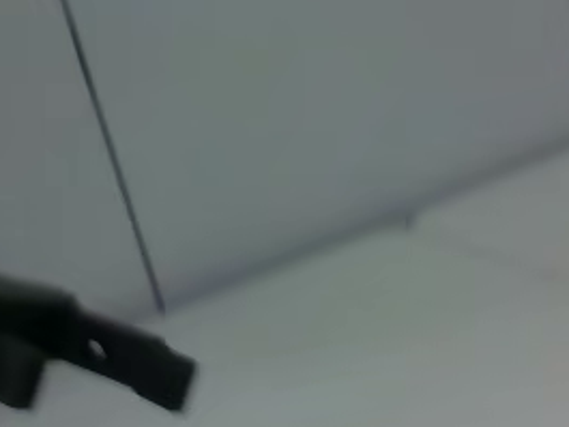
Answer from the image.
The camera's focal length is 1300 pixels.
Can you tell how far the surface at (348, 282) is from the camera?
36.5 inches.
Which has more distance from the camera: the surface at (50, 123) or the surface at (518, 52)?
The surface at (518, 52).
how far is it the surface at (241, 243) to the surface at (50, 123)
7.0 inches.
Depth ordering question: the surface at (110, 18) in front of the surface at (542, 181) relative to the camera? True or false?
True.
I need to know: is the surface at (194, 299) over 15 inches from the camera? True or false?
True.
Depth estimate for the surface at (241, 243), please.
38.2 inches.
